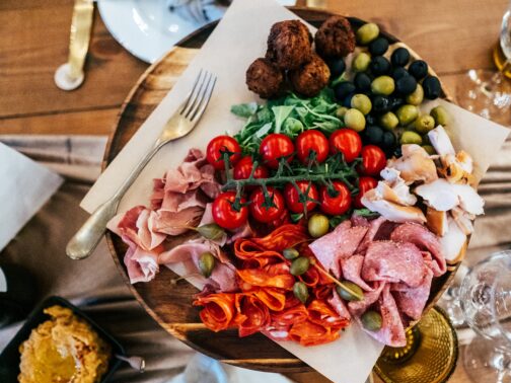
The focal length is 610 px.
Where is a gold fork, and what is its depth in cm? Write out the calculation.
Position in the image: (167, 136)
Edges: (70, 257), (214, 77)
Apparent size = √((214 − 70)² + (257 − 77)²) = 231 px
Real size ≈ 20.6 cm
Depth = focal length × real size / apparent size = 610 × 20.6 / 231 = 54.4 cm
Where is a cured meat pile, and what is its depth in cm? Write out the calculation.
Position in the image: (275, 295)
Edges: (198, 295), (348, 319)
Apparent size = √((348 − 198)² + (319 − 295)²) = 152 px
Real size ≈ 12.3 cm
Depth = focal length × real size / apparent size = 610 × 12.3 / 152 = 49.4 cm
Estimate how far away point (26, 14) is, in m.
0.618
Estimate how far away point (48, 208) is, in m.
0.591
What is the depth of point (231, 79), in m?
0.563
